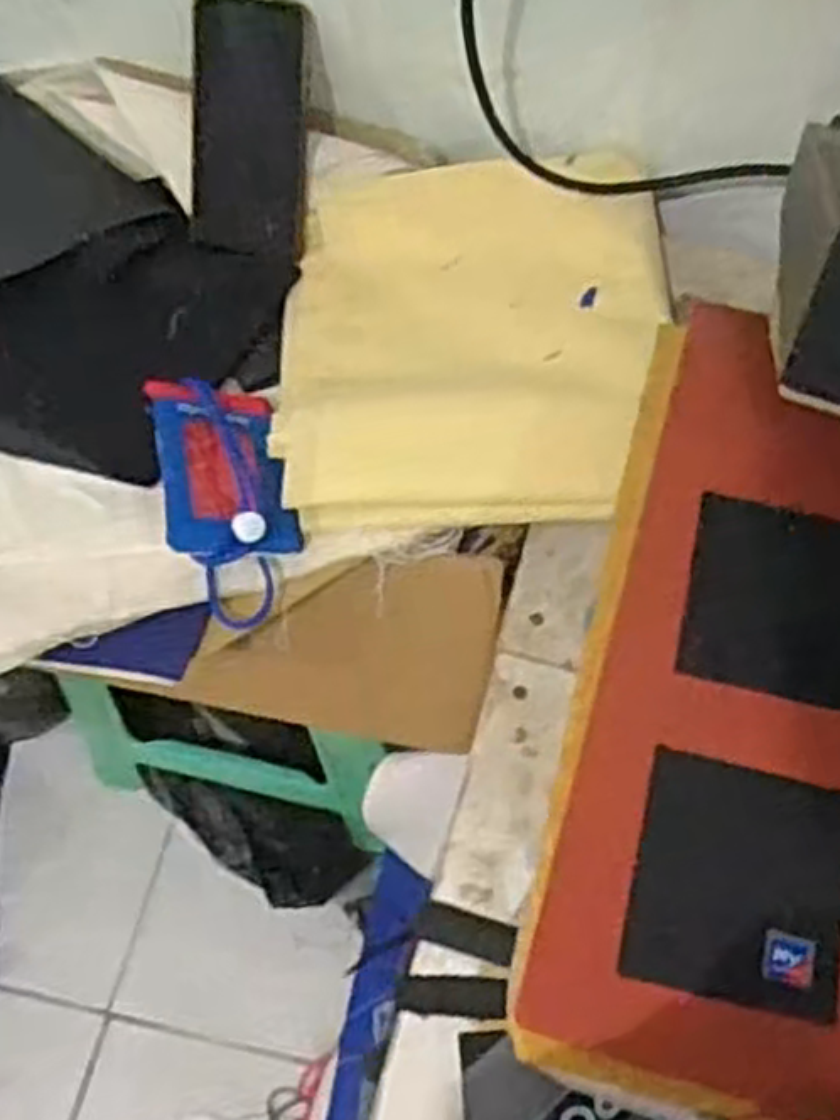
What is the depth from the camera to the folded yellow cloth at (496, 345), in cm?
76.6
